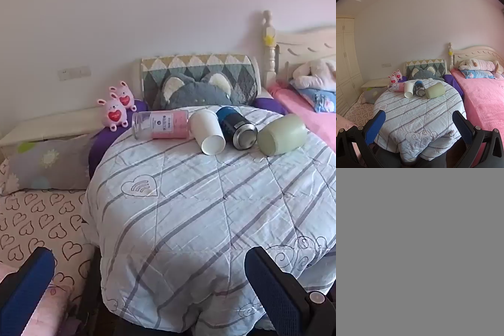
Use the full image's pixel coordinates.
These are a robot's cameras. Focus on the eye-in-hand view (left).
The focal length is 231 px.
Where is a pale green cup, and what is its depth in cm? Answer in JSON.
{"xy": [282, 134], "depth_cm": 40.9}
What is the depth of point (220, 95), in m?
1.100
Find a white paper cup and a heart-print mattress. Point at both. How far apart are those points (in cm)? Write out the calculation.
White paper cup: pixel (207, 131), depth ≈ 45.8 cm
Heart-print mattress: pixel (22, 224), depth ≈ 101.2 cm
Difference in the image plane ≈ 81.3 cm
Depth difference = 101.2 − 45.8 = 55.4 cm
Distance = √(difference in the image plane² + depth difference²) = √(81.3² + 55.4²) = 98.4 cm
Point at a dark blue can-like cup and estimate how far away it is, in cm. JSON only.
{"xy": [237, 127], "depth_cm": 45.3}
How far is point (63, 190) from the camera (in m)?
1.172
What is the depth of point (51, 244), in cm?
89.4
